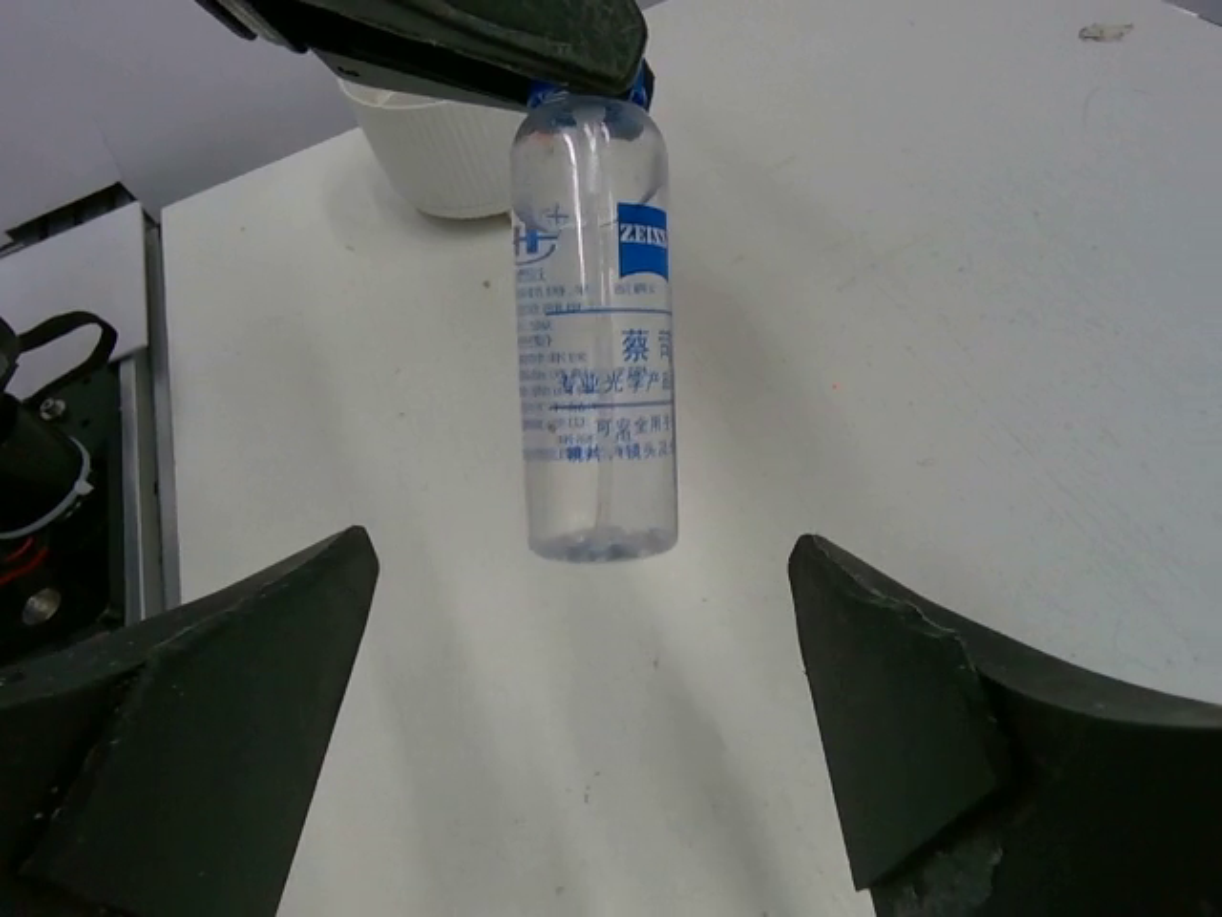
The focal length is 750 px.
Q1. How long is the bottle at [592, 247]?
A1. about 8.9 cm

Q2. Teleop here, how wide is the bottle at [592, 247] so I can set the jaws?
A2. about 3.0 cm

